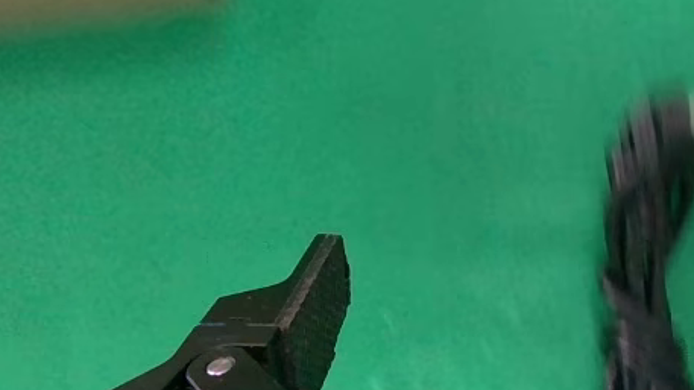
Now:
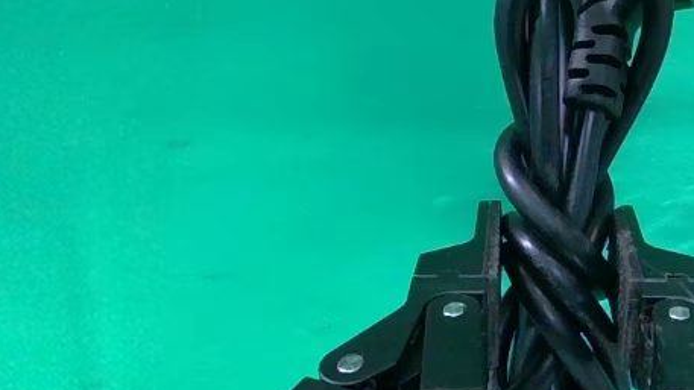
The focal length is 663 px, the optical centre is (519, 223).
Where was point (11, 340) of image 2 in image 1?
out of view
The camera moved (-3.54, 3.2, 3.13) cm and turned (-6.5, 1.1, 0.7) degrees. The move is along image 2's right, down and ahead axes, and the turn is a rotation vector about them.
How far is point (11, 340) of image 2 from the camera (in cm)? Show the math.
In image 1: out of view, so can't triangulate
Estimated depth ≈ 28.4 cm
